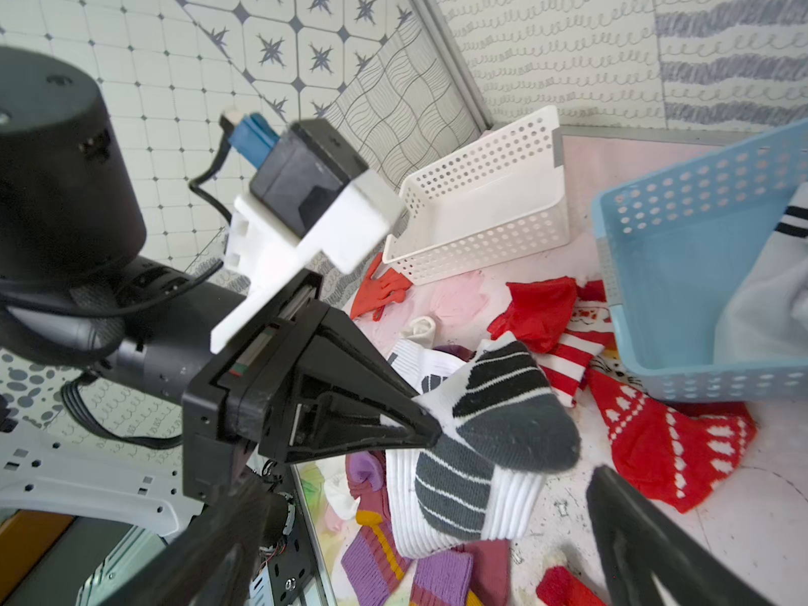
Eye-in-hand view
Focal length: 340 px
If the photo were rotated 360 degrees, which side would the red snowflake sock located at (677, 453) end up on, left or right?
Right

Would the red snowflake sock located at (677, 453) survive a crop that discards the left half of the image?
Yes

